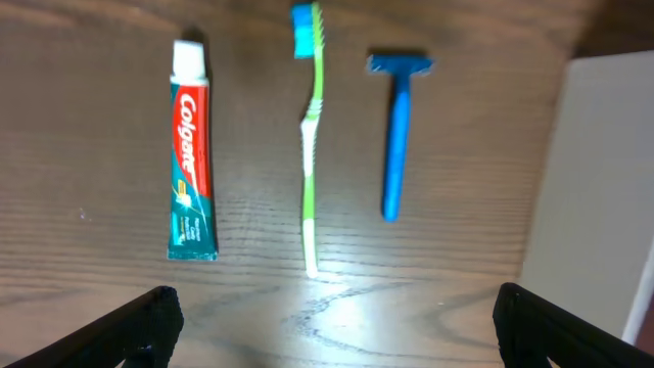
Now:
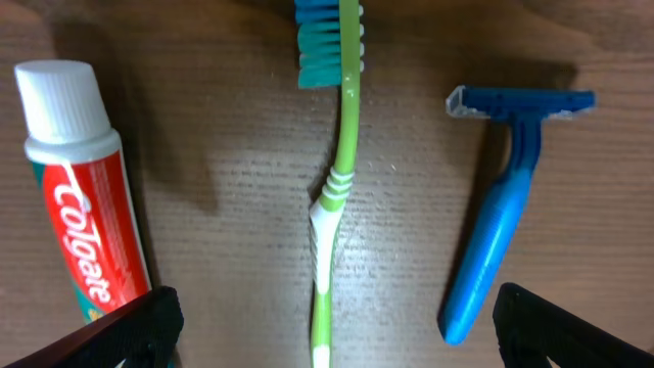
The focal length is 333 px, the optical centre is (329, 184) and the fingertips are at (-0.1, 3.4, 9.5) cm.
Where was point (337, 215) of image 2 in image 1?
[315, 122]
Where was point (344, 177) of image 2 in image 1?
[318, 101]
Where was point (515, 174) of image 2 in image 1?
[400, 94]
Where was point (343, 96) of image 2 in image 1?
[314, 59]
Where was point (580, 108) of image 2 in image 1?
[428, 66]
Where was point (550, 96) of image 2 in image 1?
[414, 60]
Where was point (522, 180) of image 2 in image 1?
[403, 97]
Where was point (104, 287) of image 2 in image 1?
[192, 161]
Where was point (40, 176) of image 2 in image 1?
[175, 91]
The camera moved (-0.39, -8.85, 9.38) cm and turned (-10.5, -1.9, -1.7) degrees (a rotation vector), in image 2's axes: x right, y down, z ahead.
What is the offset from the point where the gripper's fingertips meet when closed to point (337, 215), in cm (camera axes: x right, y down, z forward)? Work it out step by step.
In image 1: (315, 122)
Lens distortion: small
Without the rotation = (315, 122) rotated by (10.5, 1.9, 1.7) degrees = (329, 56)
Parallax in y = 56 - 215 = -159 px
Pixels from centre = 56 - 184 = -128 px
Depth = (focal length * move down - pixels from centre * move ahead) / parallax = (333 * (-8.85) - (-128) * 9.38) / (-159) = (-2947.05 - (-1200.64)) / (-159) = -1746.41 / (-159) = 11.0 cm
Right of the camera = (x - centre x) * depth / focal length = (337 - 329) * 11.0 / 333 = 0.3 cm
Down from the camera = (y - centre y) * depth / focal length = (215 - 184) * 11.0 / 333 = 1.0 cm
From the fingertips = (right, down, depth) - fingertips = (0.3, 1.0, 11.0) - (-0.1, 3.4, 9.5) = (0.4, -2.4, 1.5) cm
If I closed now, would that point be between the fingertips? no
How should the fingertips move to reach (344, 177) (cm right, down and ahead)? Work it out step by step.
In image 1: (318, 101)
Lens distortion: small
Without the rotation = (318, 101) rotated by (10.5, 1.9, 1.7) degrees = (332, 32)
Parallax in y = 32 - 177 = -145 px
Pixels from centre = 32 - 184 = -152 px
Depth = (focal length * move down - pixels from centre * move ahead) / parallax = (333 * (-8.85) - (-152) * 9.38) / (-145) = (-2947.05 - (-1425.76)) / (-145) = -1521.29 / (-145) = 10.5 cm
Right of the camera = (x - centre x) * depth / focal length = (344 - 329) * 10.5 / 333 = 0.5 cm
Down from the camera = (y - centre y) * depth / focal length = (177 - 184) * 10.5 / 333 = -0.2 cm
From the fingertips = (right, down, depth) - fingertips = (0.5, -0.2, 10.5) - (-0.1, 3.4, 9.5) = (0.6, -3.6, 1.0) cm
If I closed now, would that point be between the fingertips? no
